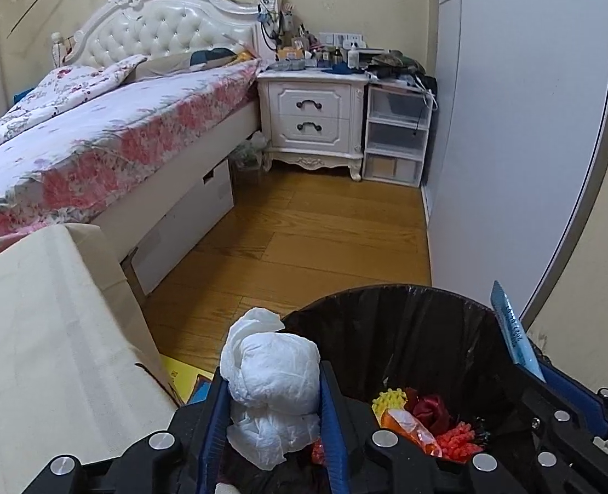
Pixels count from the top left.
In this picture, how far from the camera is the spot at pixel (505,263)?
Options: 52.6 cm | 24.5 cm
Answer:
52.6 cm
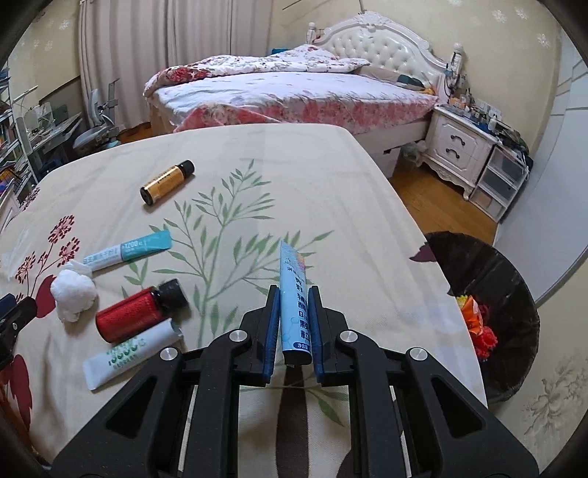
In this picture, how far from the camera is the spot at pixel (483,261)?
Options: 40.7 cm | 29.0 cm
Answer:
29.0 cm
